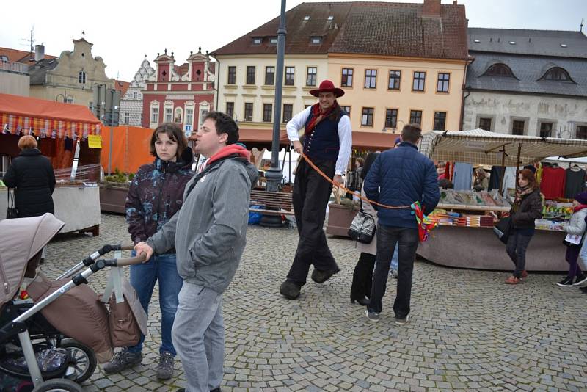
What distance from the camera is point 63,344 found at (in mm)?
2842

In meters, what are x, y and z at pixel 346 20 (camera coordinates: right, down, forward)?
(4.29, -14.16, 37.97)

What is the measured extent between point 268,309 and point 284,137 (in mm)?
10530

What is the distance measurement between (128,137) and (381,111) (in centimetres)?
2209

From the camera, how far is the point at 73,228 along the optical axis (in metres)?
7.93

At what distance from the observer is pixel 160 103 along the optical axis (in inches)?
1759

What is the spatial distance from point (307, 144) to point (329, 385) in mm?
2676

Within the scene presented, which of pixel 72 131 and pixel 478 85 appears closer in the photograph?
pixel 72 131

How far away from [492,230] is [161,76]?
4219cm

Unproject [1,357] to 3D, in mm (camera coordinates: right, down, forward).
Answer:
(-1714, 947, 2770)

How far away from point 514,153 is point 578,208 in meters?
3.50

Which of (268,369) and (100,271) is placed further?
(100,271)

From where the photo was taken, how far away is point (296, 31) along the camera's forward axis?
38469 millimetres

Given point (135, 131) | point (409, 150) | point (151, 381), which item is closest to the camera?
point (151, 381)

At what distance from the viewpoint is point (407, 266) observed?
454 cm

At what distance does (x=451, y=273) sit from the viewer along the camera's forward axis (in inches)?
277

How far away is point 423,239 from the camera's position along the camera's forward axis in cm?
461

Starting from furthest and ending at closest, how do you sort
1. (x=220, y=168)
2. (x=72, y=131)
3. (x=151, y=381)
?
(x=72, y=131), (x=151, y=381), (x=220, y=168)

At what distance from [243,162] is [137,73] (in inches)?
2276

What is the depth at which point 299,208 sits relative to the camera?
5289 millimetres

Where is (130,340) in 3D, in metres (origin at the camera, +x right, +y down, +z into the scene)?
(-1.01, 0.89, 2.92)

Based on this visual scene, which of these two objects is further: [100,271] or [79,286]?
[100,271]

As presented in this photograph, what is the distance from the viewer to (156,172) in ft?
10.8
